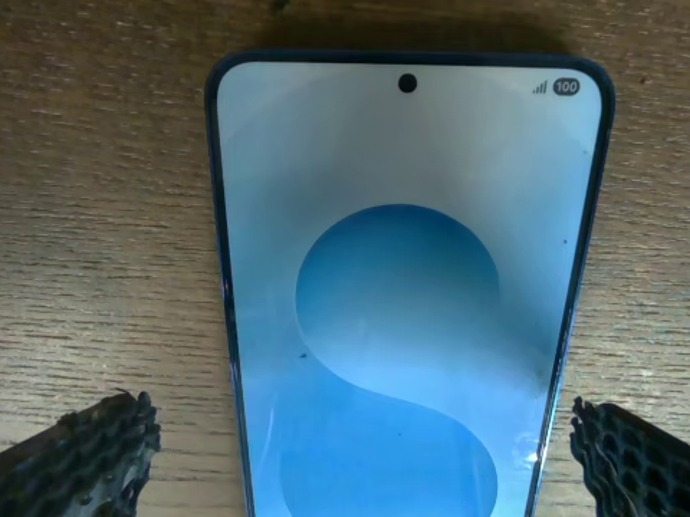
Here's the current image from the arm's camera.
- what move, relative to the hand itself, reaches the phone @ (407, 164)
- Travel 0.7cm to the right, 4.8cm up and 2.1cm forward.
